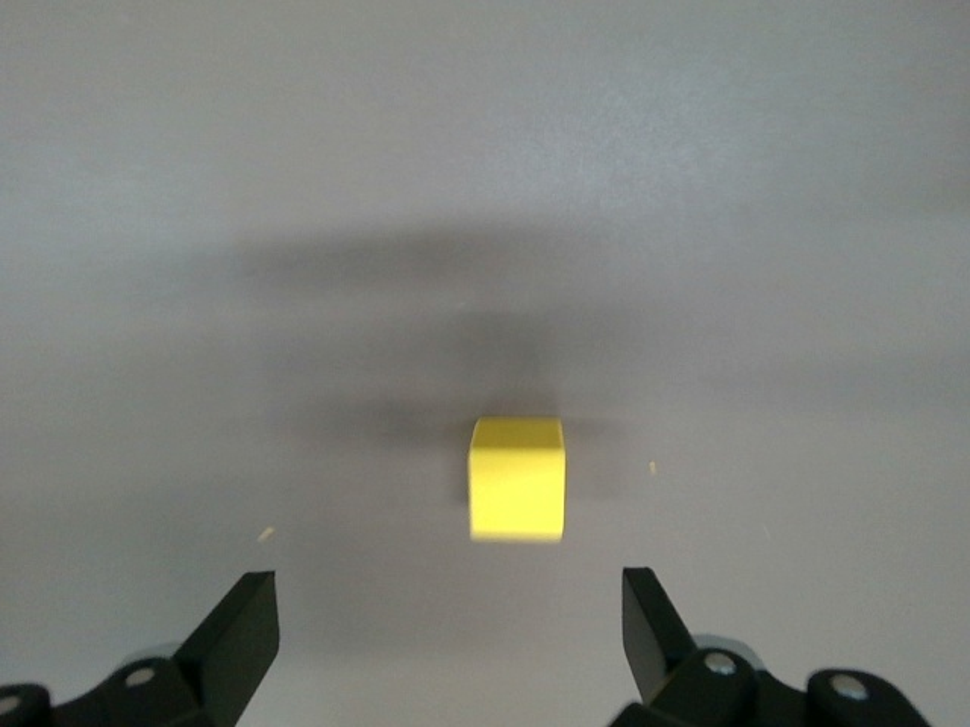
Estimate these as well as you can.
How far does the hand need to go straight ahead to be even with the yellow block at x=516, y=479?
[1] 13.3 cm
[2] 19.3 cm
1
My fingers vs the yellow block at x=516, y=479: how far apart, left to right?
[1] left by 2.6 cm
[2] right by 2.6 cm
2
